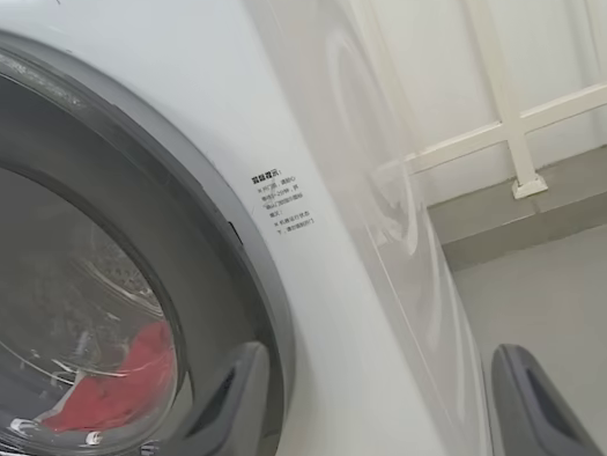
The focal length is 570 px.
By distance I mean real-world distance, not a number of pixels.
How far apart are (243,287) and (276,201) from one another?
0.204 feet

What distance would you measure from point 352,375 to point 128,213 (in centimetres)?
20.0

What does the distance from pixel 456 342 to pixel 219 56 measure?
0.47m

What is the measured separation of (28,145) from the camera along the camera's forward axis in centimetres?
38.4

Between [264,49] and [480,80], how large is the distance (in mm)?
946

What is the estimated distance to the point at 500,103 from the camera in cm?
115.3

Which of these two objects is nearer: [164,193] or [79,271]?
[164,193]

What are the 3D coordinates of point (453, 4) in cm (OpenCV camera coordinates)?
(29.8, -43.9, 117.5)

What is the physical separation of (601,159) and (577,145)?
0.07 m

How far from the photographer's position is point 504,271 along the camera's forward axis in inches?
43.42

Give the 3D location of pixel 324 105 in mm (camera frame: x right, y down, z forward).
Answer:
(16, -89, 439)

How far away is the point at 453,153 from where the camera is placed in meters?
1.21

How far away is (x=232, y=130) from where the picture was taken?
1.256 feet

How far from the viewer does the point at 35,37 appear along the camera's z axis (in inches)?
15.28

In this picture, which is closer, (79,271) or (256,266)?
(256,266)

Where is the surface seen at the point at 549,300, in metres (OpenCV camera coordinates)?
(0.421, 0.120, 0.939)

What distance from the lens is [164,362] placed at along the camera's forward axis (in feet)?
1.79

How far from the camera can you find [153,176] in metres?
0.35

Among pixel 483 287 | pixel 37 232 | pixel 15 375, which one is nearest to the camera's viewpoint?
pixel 37 232

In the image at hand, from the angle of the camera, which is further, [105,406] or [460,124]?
[460,124]

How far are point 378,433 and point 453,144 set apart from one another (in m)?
0.86

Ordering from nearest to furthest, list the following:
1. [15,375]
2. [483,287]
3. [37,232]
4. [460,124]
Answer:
[37,232] < [15,375] < [483,287] < [460,124]

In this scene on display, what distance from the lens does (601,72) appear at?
113.2 cm
